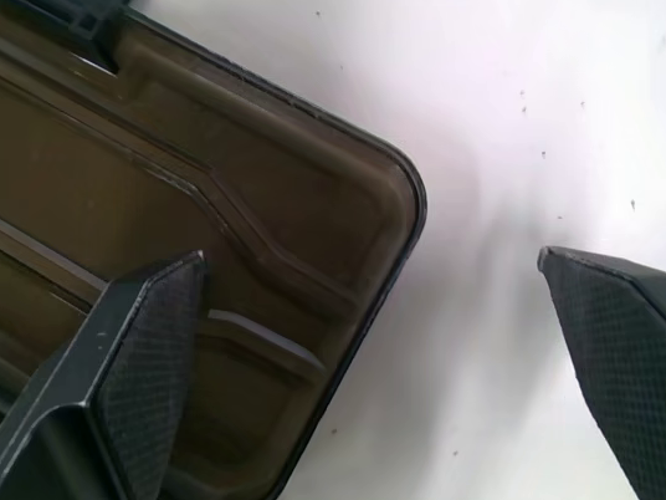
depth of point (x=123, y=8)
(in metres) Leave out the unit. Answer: 0.112
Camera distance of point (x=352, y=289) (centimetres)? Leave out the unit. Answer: 10.0
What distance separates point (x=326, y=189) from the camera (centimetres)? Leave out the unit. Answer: 10.2
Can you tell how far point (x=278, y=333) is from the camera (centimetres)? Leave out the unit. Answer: 10.0
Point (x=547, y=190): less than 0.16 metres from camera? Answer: yep
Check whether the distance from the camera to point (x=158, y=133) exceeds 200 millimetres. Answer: nope
